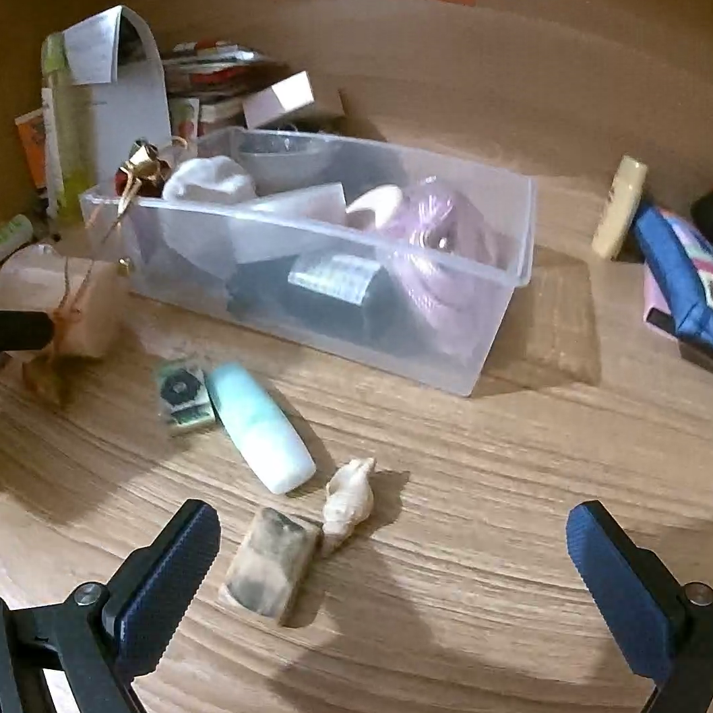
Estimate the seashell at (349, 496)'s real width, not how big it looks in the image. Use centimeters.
About 2 centimeters
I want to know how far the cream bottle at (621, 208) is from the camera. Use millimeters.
About 301 millimeters
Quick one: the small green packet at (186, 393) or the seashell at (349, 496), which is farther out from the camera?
The small green packet
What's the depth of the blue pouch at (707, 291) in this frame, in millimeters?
About 211 millimeters
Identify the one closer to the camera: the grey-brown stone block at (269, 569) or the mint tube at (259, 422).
The grey-brown stone block
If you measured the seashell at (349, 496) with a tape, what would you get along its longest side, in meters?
About 0.03 meters
